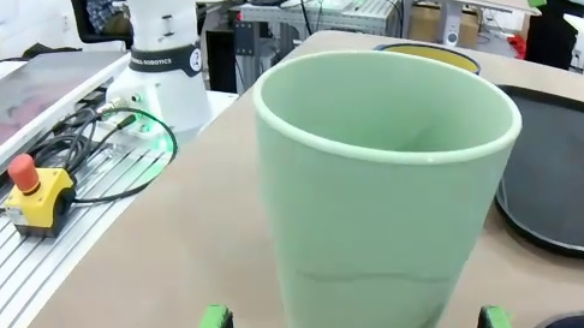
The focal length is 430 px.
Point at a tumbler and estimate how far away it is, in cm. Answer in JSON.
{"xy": [382, 245], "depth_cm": 12.1}
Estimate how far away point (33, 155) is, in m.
0.586
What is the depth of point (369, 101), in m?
0.182
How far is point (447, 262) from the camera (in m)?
0.133
